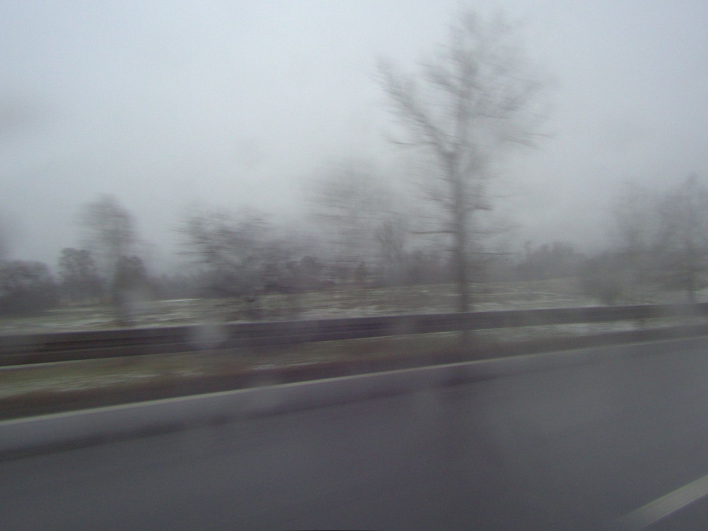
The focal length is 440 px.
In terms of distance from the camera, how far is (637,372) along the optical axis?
6.47 m

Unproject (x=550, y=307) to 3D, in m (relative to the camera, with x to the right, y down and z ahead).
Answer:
(4.04, 0.83, 9.18)

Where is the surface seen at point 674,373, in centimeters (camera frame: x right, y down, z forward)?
(461, 149, 648)

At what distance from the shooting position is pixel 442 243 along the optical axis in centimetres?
3064

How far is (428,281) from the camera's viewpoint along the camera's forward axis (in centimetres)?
1349

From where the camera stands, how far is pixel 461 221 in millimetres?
30195

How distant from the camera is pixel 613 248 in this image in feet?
69.0

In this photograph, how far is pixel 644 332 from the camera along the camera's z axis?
11.1m

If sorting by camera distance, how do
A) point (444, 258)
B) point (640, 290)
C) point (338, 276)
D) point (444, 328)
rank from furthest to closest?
1. point (444, 258)
2. point (640, 290)
3. point (338, 276)
4. point (444, 328)

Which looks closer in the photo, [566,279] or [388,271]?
[566,279]

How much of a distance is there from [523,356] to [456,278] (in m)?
22.8

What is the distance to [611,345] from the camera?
29.3 ft

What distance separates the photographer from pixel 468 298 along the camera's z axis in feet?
99.7

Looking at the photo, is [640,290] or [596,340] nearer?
[596,340]

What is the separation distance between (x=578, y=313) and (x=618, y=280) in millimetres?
12938

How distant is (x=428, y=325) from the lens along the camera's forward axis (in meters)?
7.33

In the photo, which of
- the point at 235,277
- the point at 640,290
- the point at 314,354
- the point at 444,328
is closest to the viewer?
the point at 444,328

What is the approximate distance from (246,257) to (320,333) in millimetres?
28711

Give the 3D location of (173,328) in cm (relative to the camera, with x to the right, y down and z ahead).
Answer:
(-218, 73, 514)

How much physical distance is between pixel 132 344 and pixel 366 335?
3.28 m

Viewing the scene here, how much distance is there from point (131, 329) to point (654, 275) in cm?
2315

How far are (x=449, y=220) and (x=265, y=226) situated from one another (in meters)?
14.1

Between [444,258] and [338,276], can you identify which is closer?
[338,276]
